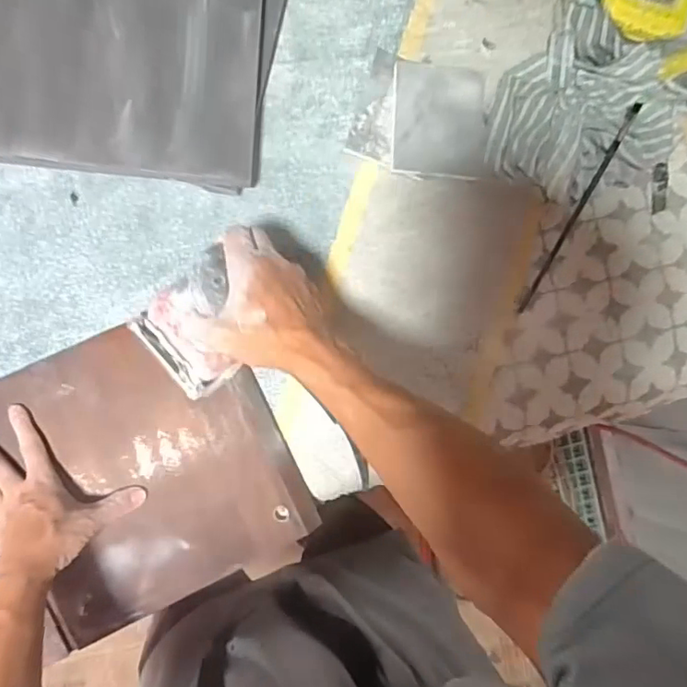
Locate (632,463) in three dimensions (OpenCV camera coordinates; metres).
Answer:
(0.736, 0.311, 1.431)

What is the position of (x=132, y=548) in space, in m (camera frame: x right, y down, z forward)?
(-0.224, 0.217, 0.551)

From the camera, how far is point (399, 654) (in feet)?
1.457

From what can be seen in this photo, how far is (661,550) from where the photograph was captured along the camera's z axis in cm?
137.8

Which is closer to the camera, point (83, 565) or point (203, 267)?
point (203, 267)

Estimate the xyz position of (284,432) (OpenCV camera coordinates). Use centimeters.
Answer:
(-6.8, 10.0, 60.1)

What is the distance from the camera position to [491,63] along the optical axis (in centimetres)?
66.4

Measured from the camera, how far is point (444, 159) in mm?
622

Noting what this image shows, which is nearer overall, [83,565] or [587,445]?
[83,565]

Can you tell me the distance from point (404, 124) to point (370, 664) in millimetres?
536

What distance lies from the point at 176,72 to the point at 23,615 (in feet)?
1.705

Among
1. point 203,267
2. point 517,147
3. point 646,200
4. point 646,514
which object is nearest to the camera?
point 203,267

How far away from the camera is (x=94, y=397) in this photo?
1.812 feet

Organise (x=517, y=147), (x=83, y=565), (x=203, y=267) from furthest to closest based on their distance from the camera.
(x=517, y=147), (x=83, y=565), (x=203, y=267)

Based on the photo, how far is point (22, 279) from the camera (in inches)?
21.98

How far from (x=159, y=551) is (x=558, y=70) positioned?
71.4 cm

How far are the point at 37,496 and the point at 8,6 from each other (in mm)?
481

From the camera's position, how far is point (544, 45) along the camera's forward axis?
2.201 feet

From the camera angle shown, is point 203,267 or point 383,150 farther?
point 383,150

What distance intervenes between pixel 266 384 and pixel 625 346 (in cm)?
43.4

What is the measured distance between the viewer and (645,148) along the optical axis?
2.110ft

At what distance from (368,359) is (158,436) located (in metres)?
0.246

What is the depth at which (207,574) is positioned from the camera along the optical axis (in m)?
0.564
